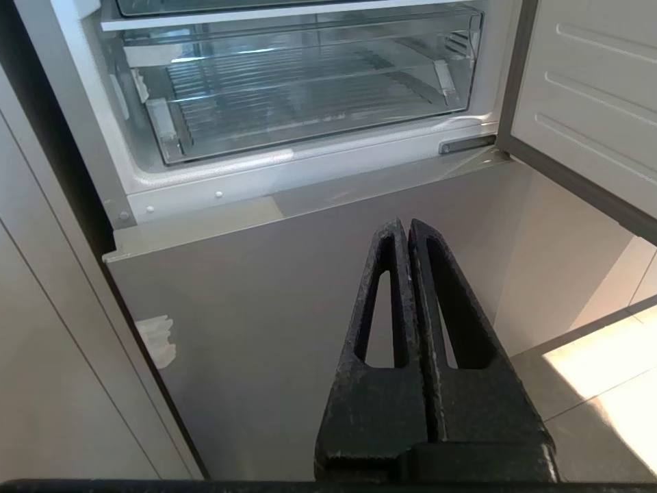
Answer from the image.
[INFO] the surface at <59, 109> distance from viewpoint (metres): 0.500
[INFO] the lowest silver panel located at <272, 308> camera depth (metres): 0.632
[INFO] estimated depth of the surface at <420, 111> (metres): 0.636
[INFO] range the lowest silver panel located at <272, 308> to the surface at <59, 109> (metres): 0.340
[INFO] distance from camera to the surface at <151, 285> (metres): 0.542
